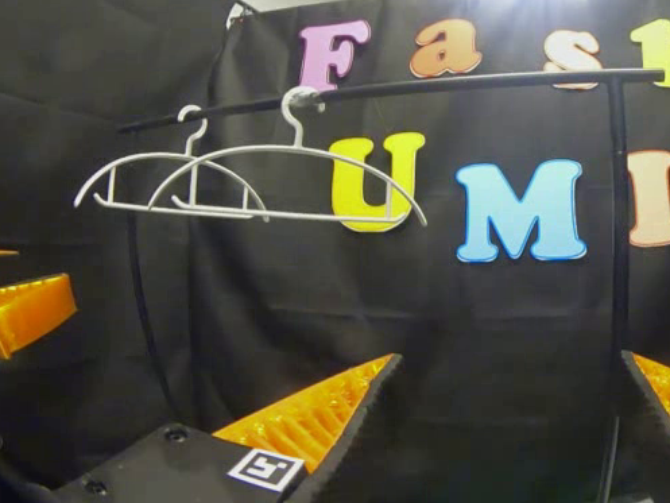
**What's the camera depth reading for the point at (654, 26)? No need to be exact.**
Looks like 0.84 metres.

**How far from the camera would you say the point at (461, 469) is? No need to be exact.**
Looks like 1.08 metres.

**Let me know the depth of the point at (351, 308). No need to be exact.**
About 1.20 metres.

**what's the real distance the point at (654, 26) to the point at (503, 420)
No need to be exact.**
~1.39 metres

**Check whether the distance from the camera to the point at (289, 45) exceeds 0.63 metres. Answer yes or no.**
yes

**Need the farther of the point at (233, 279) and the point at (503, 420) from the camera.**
That would be the point at (233, 279).

